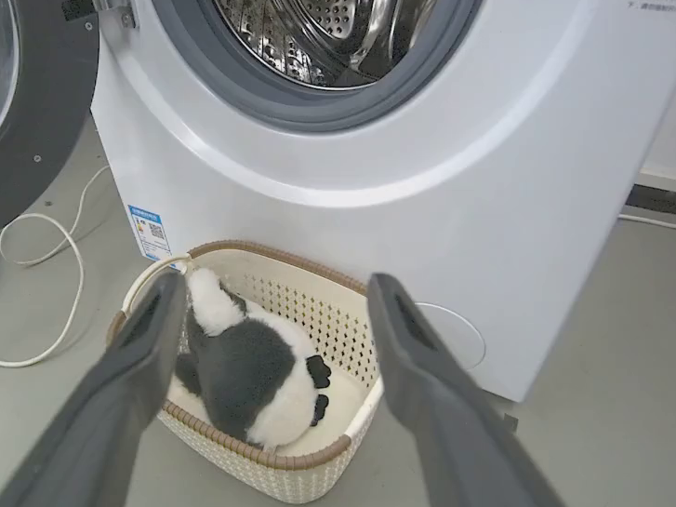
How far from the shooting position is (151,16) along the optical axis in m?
0.476

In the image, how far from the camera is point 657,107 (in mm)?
334

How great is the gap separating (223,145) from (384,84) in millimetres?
218

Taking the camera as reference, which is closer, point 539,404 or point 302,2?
point 539,404

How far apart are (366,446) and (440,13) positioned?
1.491 ft

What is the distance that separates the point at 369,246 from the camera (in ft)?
1.694

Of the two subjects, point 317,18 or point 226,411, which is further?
point 317,18

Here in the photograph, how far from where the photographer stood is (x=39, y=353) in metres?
0.635

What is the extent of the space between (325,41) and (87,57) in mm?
448

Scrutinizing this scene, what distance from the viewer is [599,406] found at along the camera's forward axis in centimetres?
61.5

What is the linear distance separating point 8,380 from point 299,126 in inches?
21.71

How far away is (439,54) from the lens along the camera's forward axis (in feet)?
1.268

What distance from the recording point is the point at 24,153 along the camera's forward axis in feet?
1.436

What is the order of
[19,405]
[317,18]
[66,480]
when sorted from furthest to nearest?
1. [317,18]
2. [19,405]
3. [66,480]

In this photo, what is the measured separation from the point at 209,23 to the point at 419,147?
0.283 meters

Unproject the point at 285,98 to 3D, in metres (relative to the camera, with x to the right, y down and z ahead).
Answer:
(-0.057, -0.168, 0.493)

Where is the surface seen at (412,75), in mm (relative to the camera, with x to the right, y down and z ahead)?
(62, -153, 408)

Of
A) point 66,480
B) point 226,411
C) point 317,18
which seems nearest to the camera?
point 66,480

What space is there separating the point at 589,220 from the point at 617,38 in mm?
139

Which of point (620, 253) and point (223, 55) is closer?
point (223, 55)

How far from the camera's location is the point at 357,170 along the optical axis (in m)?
0.483

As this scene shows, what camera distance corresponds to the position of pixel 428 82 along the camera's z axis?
40.9cm

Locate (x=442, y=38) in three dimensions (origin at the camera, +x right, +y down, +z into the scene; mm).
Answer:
(80, -169, 378)
